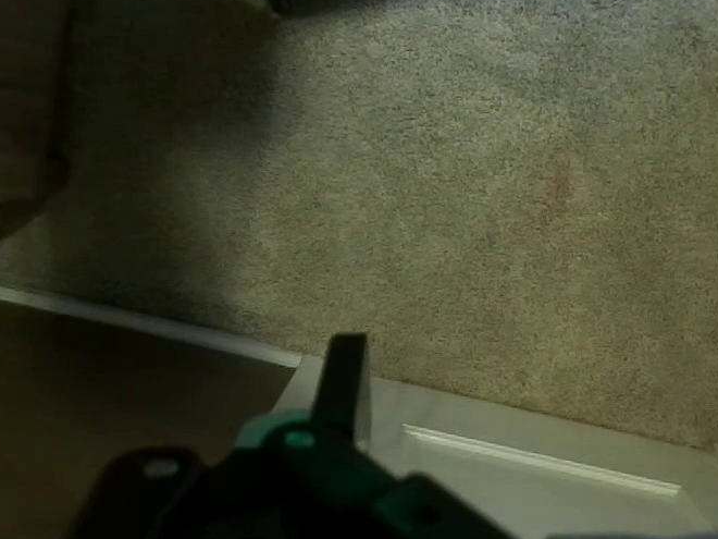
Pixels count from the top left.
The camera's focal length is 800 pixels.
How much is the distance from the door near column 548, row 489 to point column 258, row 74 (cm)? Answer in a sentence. The segment joining the door near column 548, row 489 and point column 258, row 74 has a length of 74.1cm.
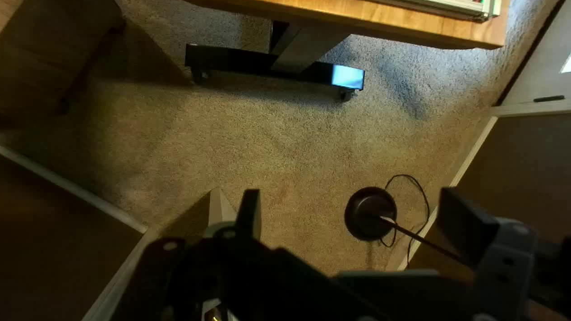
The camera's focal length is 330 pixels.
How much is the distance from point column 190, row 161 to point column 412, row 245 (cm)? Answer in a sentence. The segment joining point column 190, row 161 and point column 412, row 245 has a length of 92.9cm.
